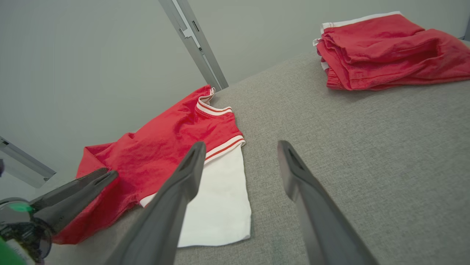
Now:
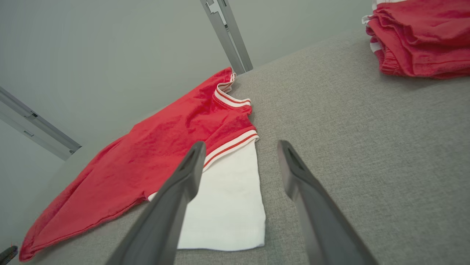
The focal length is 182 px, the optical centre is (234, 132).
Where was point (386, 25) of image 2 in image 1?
[330, 47]
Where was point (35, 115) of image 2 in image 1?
[6, 143]
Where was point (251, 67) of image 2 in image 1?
[226, 86]
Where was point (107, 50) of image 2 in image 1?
[83, 75]
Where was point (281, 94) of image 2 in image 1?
[247, 110]
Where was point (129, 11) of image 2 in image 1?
[105, 37]
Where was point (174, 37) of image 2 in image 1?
[150, 60]
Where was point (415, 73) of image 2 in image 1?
[352, 88]
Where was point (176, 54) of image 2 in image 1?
[153, 76]
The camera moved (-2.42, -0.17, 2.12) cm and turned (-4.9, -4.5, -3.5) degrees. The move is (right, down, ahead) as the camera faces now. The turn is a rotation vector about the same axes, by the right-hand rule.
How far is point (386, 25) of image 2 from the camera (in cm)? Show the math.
Same point in image 1: (330, 47)
Lens distortion: too large to triangulate
Depth ≈ 22.5 cm
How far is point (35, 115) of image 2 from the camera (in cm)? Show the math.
Same point in image 1: (6, 143)
Lens distortion: too large to triangulate
Depth ≈ 82.1 cm
